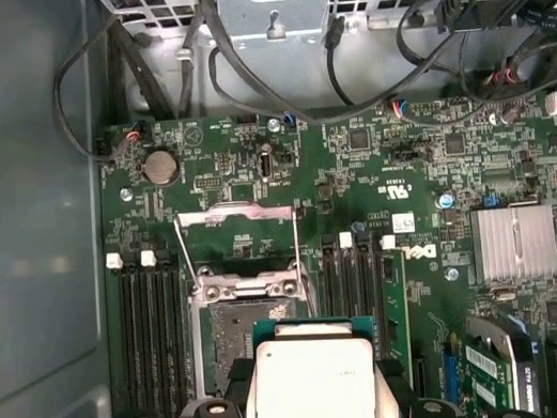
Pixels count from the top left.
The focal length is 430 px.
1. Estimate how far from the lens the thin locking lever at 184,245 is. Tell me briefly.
Roughly 10.1 in from the viewpoint.
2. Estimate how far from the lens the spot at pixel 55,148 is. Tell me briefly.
Roughly 8.9 in from the viewpoint.
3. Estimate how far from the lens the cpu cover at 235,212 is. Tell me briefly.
Roughly 10.2 in from the viewpoint.
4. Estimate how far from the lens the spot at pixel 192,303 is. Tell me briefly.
Roughly 10.1 in from the viewpoint.
